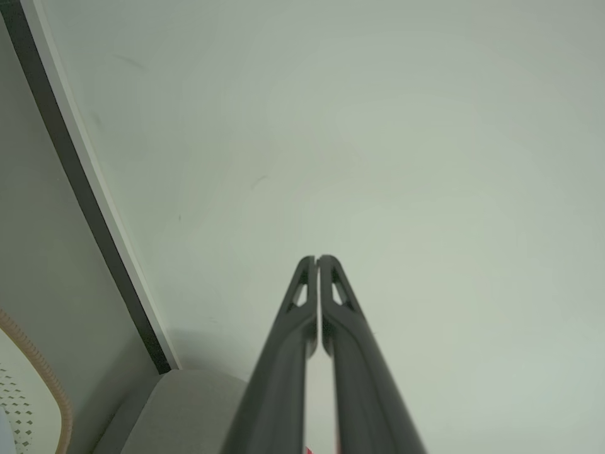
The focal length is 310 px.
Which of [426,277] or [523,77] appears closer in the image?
[523,77]

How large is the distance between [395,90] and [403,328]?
532 mm

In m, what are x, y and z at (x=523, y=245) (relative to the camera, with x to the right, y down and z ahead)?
(0.450, 0.037, 0.606)

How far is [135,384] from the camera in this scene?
76.4cm

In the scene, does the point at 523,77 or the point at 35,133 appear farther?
the point at 35,133

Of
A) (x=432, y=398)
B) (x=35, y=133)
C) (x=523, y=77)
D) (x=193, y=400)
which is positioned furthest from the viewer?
(x=432, y=398)

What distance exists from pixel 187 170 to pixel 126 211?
0.171m

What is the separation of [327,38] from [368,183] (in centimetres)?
24.6

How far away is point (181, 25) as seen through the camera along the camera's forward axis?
48.1 centimetres

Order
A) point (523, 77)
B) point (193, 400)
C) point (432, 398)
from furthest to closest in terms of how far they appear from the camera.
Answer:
point (432, 398) → point (193, 400) → point (523, 77)

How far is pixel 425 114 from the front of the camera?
0.514 metres

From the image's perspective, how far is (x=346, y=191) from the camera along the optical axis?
1.919 feet

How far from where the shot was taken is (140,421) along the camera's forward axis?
595 mm

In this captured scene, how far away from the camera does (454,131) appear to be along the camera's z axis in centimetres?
52.2

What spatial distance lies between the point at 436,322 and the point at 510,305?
0.168 m

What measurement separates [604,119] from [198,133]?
693mm

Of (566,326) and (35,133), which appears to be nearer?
(35,133)

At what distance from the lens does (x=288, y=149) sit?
557mm

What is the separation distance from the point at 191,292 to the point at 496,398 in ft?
2.926

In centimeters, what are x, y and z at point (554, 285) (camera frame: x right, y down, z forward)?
(55.3, 12.9, 64.0)

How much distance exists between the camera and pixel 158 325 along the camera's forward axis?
30.44 inches

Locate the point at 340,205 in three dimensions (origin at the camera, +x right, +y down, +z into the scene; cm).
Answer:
(7.5, -4.1, 60.1)

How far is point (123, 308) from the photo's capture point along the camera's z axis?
0.745 metres
